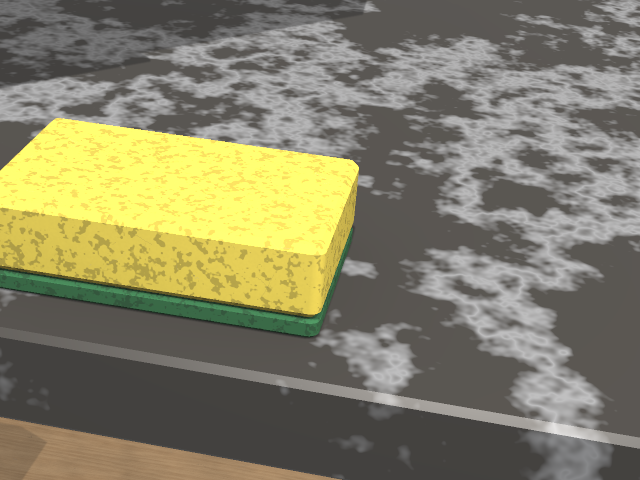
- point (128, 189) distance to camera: 0.368 meters
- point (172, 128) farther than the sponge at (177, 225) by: 0.137 meters
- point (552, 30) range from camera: 0.643 meters
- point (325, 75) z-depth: 0.555 meters
